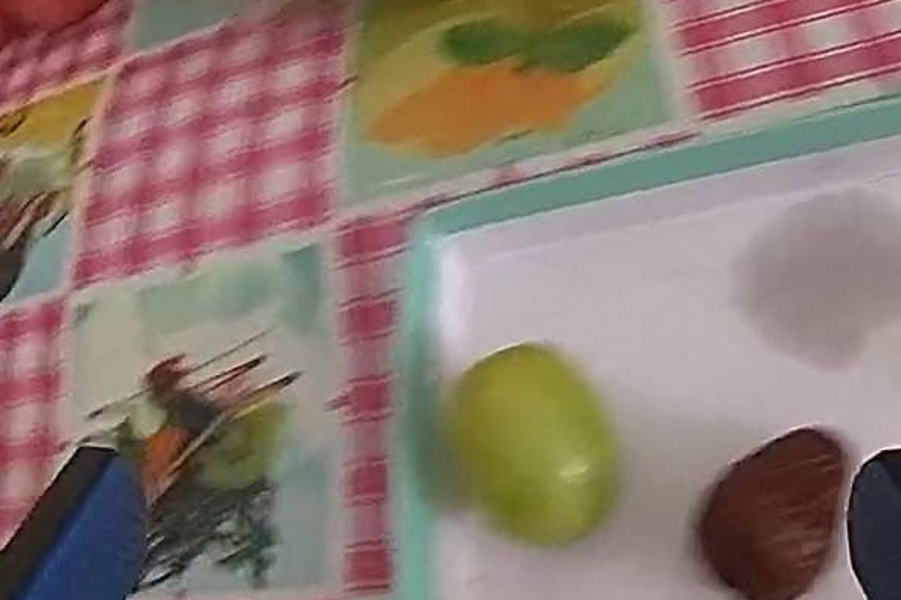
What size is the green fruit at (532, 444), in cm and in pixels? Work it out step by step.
Real span ≈ 5.0 cm
Endpoints: (495, 352), (572, 540)
Apparent span = √((572 - 495)² + (540 - 352)²) = 203 px
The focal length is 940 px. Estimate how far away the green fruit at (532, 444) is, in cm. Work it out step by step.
Depth = focal length · real span / apparent span = 940 · 5.0 / 203 = 23.2 cm
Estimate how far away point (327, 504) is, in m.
0.27
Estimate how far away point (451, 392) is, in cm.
26.0
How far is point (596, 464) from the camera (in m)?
0.22
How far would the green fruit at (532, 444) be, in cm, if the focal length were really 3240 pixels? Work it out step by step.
Depth = focal length · real span / apparent span = 3240 · 5.0 / 203 = 79.8 cm
